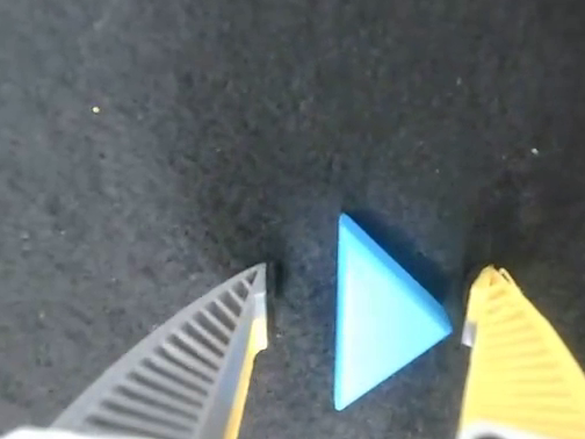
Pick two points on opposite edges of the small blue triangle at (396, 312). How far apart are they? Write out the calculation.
True size ≈ 2.4 cm
Edges: (336, 311), (448, 314)
Size in pixels = √((448 - 336)² + (314 - 311)²) = 112 px
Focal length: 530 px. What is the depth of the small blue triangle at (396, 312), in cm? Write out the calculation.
Distance from the camera = focal length · true size / size in pixels = 530 · 2.4 / 112 = 11.4 cm
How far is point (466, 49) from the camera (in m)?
0.090
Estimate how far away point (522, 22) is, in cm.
8.8
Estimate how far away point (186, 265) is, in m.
0.110
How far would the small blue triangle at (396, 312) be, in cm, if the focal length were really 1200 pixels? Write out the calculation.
Distance from the camera = focal length · true size / size in pixels = 1200 · 2.4 / 112 = 25.7 cm
